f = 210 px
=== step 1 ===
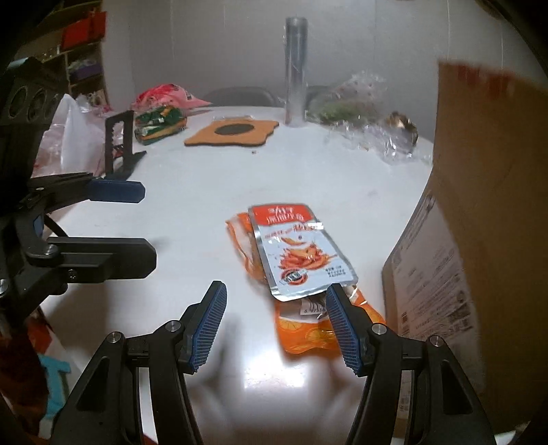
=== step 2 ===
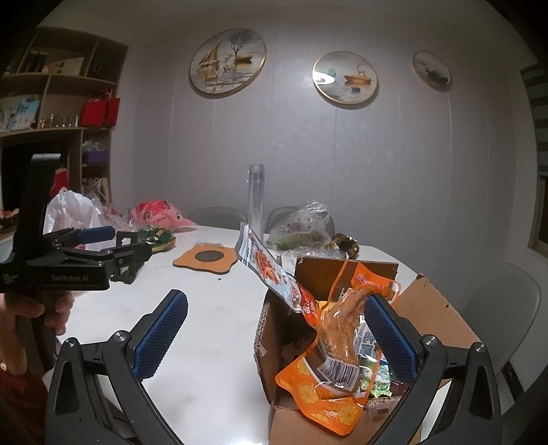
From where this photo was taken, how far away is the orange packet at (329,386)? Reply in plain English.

13.3 centimetres.

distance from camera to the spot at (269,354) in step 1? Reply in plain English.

About 13.3 centimetres.

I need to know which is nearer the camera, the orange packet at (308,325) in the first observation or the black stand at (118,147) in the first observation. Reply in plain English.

The closer one is the orange packet.

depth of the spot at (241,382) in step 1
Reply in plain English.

Close to 11.7 centimetres.

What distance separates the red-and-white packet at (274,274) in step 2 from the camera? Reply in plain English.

It's about 18.2 centimetres away.

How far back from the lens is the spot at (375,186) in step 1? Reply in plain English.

Close to 29.0 centimetres.

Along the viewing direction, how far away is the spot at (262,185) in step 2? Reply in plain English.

I'd estimate 64.6 centimetres.

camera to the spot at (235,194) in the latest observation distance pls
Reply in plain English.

About 134.5 centimetres from the camera.

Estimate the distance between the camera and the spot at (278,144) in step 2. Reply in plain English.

It's 119.3 centimetres away.

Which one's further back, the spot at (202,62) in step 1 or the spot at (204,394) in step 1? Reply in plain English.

the spot at (202,62) in step 1

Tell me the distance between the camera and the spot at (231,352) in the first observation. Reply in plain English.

It's 13.3 centimetres away.

